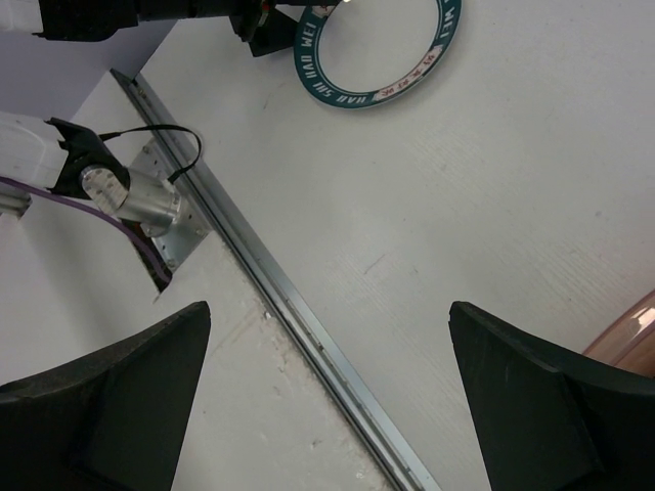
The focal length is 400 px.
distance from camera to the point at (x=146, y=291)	0.559 m
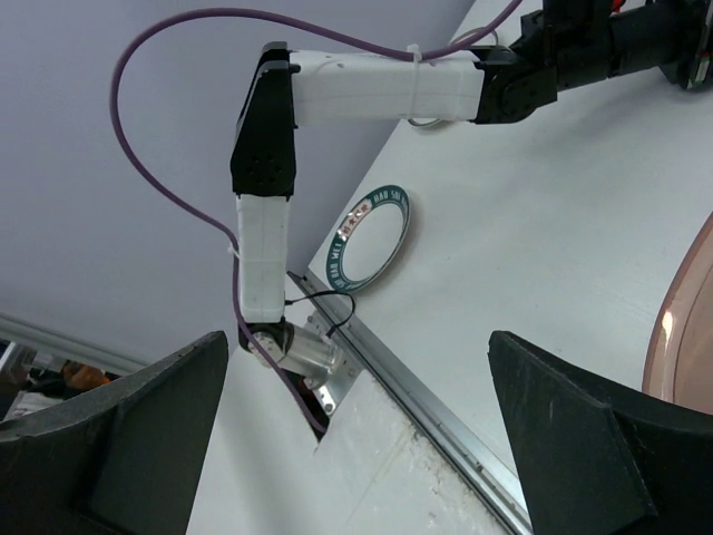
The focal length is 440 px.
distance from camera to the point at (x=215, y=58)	0.740 m
